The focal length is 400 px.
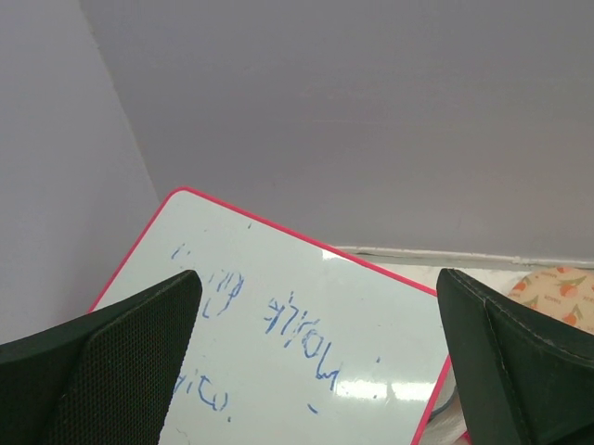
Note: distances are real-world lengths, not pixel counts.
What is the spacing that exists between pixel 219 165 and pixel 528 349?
0.62m

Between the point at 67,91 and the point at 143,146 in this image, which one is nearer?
the point at 67,91

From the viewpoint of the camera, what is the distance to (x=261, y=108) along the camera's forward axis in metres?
0.58

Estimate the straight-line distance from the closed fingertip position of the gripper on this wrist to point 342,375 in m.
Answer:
0.28

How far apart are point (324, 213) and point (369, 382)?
0.34m

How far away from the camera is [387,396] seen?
0.37m

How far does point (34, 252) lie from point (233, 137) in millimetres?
292

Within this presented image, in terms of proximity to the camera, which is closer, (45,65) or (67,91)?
(45,65)

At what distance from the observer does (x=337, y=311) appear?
42.1 cm

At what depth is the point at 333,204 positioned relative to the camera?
2.171 ft

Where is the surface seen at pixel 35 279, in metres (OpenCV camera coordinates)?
(-0.298, 0.066, 0.490)

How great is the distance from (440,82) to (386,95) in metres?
0.07

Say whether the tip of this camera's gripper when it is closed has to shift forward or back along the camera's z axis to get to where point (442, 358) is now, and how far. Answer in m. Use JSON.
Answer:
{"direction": "forward", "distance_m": 0.218}

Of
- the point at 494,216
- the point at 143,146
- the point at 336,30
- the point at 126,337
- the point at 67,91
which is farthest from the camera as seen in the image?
the point at 143,146

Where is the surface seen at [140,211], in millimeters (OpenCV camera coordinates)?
(-251, -17, 679)

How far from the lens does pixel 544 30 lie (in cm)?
43.3

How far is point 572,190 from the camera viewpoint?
1.813 feet

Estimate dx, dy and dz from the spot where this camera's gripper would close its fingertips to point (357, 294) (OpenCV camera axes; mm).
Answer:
(57, 56, 273)

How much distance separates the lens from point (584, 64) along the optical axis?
446 mm

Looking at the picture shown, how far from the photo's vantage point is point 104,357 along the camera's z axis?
0.09m

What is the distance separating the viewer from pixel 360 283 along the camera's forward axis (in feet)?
1.40

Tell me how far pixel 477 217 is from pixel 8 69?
0.63 meters

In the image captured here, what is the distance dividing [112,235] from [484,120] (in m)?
0.55

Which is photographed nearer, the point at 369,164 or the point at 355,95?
the point at 355,95

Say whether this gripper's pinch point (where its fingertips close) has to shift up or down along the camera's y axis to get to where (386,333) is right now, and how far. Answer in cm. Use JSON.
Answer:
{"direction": "down", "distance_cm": 9.1}

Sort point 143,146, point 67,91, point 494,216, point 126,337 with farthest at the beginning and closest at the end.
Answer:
point 143,146, point 494,216, point 67,91, point 126,337

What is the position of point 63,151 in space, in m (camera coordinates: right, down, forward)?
(-0.284, -0.087, 0.521)
